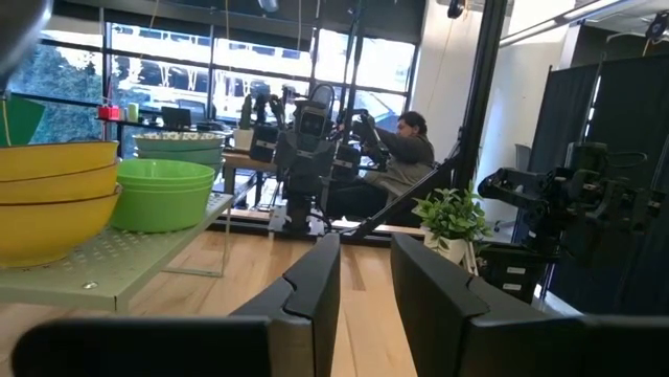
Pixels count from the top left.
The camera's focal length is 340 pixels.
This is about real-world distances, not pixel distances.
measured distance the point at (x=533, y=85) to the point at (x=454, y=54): 0.933 m.
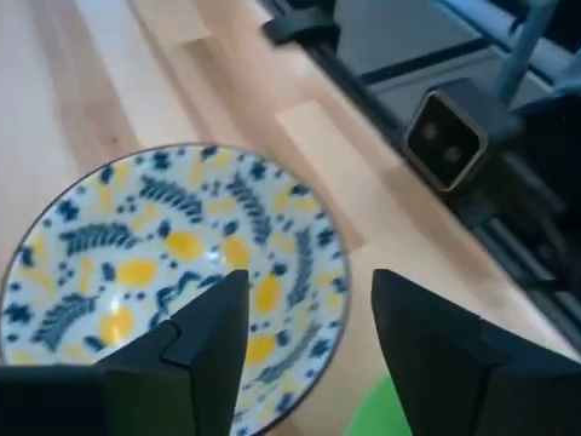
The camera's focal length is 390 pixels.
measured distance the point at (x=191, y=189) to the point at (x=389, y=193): 0.117 m.
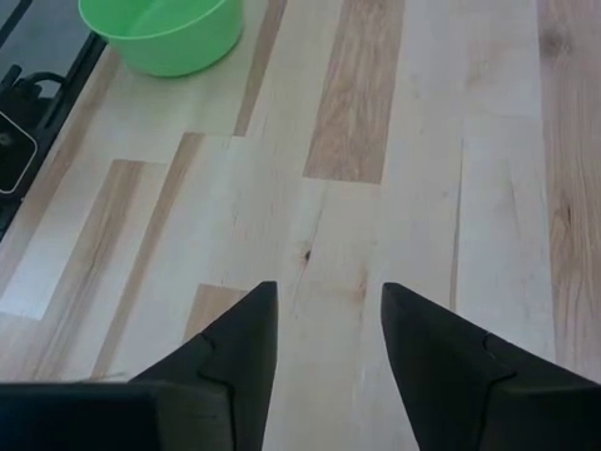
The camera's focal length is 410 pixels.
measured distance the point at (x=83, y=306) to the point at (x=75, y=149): 0.118 m.
